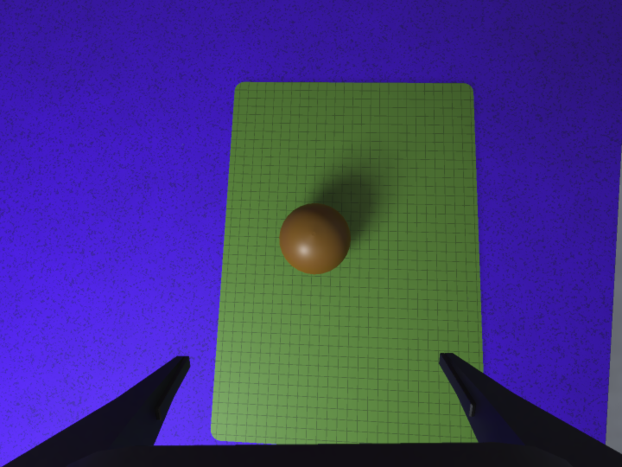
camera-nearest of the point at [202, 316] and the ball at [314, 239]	The ball at [314, 239].
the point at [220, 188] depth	36.0cm.
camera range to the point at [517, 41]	36.8cm.
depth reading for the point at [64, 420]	33.3cm.
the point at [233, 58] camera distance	38.1cm.
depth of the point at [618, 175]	34.3cm.
